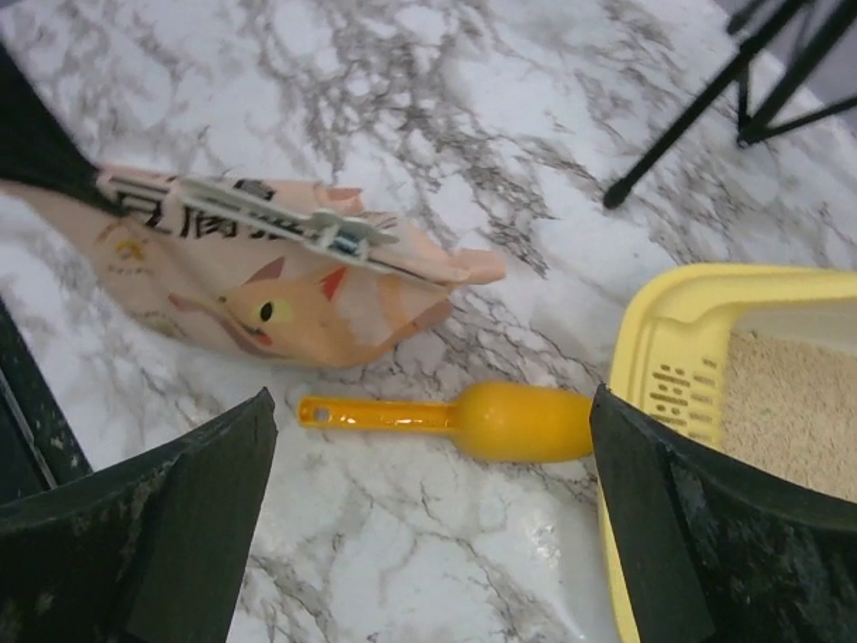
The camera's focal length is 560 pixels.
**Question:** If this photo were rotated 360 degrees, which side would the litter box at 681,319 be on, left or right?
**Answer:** right

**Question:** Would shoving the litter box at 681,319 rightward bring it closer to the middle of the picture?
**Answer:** no

